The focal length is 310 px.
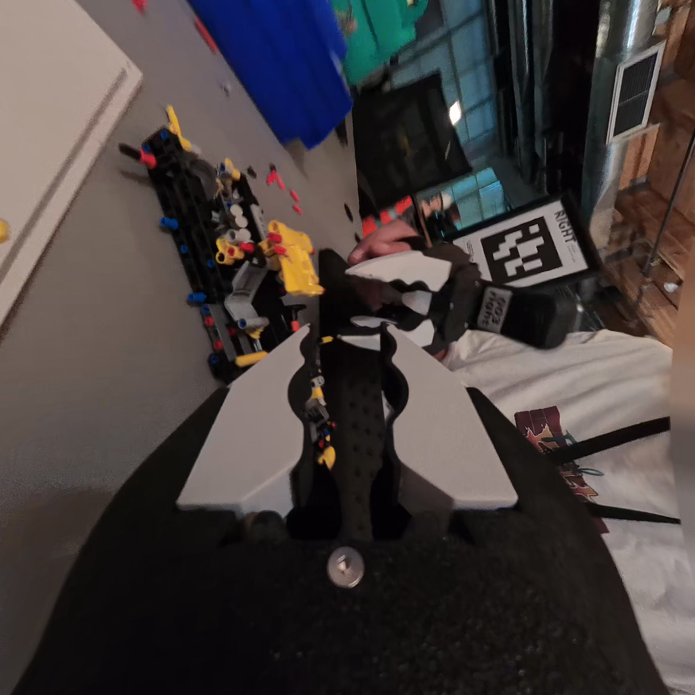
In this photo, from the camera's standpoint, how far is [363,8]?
94.7 cm

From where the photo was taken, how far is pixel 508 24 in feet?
15.90

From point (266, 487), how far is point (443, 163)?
1384mm

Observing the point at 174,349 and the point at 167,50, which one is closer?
the point at 174,349

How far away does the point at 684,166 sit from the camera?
8.572 feet

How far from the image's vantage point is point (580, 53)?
391.6cm

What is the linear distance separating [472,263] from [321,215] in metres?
0.27

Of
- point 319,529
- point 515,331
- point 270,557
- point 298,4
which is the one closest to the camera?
point 270,557

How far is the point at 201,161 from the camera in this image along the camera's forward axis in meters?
0.21

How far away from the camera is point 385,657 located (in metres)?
0.04

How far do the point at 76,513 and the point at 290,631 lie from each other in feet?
0.41

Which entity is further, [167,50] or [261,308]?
[167,50]

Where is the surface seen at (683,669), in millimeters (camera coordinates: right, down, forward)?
(269, 258, 234)

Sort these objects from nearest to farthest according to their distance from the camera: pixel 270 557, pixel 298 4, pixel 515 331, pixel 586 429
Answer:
pixel 270 557, pixel 515 331, pixel 298 4, pixel 586 429

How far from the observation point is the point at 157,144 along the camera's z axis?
0.614 feet

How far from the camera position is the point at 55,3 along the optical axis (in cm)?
17.2

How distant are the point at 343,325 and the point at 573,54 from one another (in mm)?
6067

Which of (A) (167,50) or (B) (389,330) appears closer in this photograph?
(B) (389,330)

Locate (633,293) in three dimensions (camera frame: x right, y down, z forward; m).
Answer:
(4.109, -0.767, 4.334)

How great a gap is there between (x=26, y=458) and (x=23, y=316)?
54 mm

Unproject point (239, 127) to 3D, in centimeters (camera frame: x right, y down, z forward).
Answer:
(-10.9, -22.1, 31.6)

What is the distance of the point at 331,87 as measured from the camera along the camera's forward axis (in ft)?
1.13

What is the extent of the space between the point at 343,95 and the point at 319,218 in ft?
0.47
